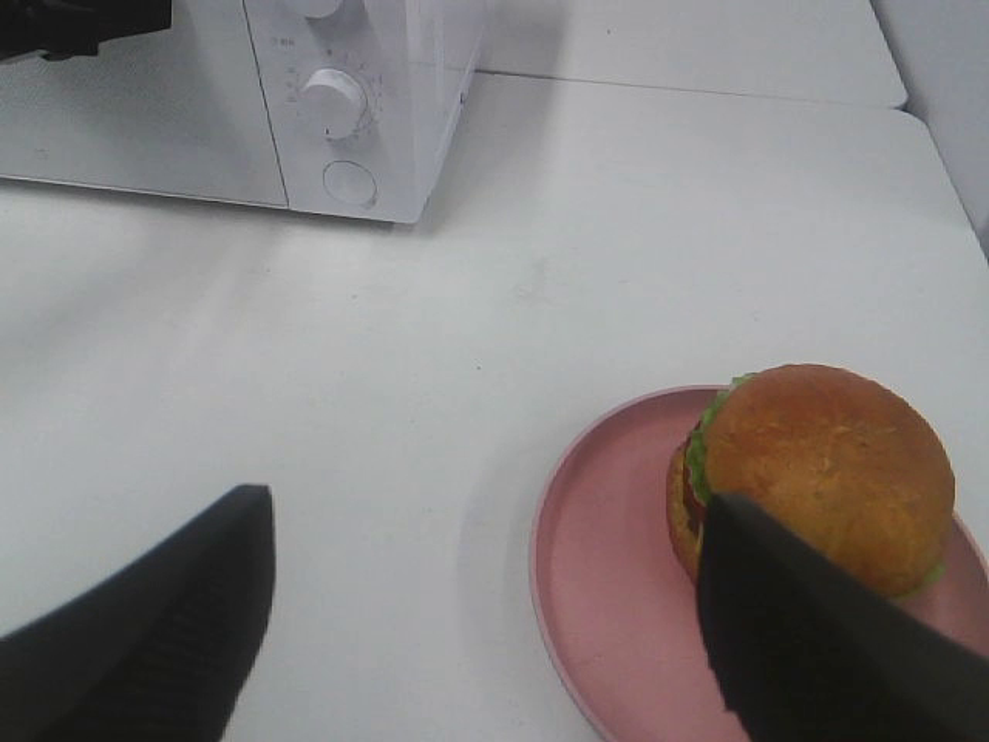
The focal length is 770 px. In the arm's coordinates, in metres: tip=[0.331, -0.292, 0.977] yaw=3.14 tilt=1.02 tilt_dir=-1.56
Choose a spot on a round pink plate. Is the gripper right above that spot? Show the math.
Round pink plate: at (611, 574)
Going straight down, the gripper lands: below the picture
Error right in the picture ≈ 0.057 m
Error up in the picture ≈ 0.088 m
Picture right, in the arm's axes = (cos(yaw), sin(yaw)) = (cos(3.14), sin(3.14)) = (-1.000, 0.002)
Picture up, in the arm's axes = (-sin(yaw), cos(yaw)) = (-0.002, -1.000)
Move = error right × picture right + error up × picture up = 0.057 × (-1.000, 0.002) + 0.088 × (-0.002, -1.000) = (-0.057, -0.088) m
New position = tip + move = (0.331, -0.292) + (-0.057, -0.088) = (0.274, -0.380) m
Length of the move = √((-0.057)² + (-0.088)²) = 0.105 m
Lined up (within 0.02 m)? 0.105 ≥ 0.02, so no
